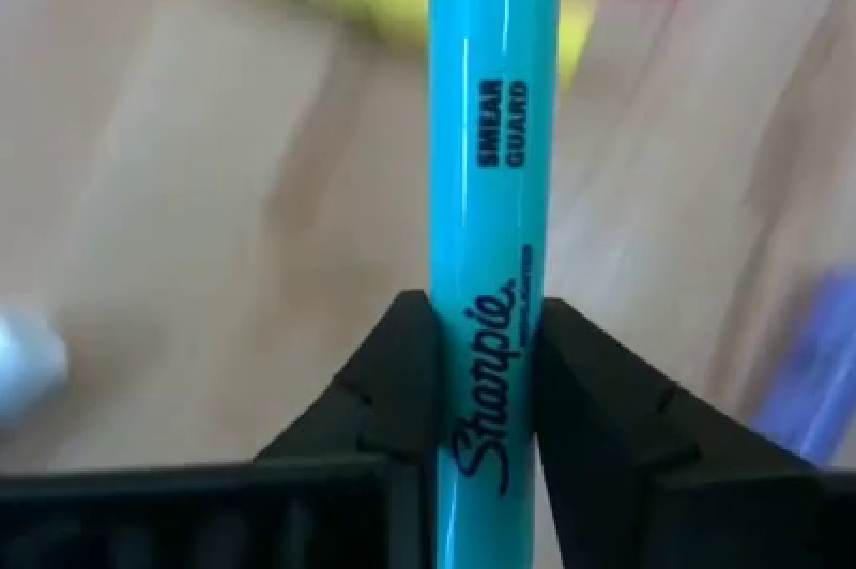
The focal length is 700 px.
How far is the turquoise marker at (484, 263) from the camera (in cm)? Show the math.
Real span ≈ 1.5 cm
Edge pixels: (431, 263), (542, 263)
Apparent span = 542 − 431 = 111 px
Distance = focal length × real span / apparent span = 700 × 1.5 / 111 = 9.5 cm
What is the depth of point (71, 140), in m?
0.166
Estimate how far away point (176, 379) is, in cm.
16.2
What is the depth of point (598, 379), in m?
0.076
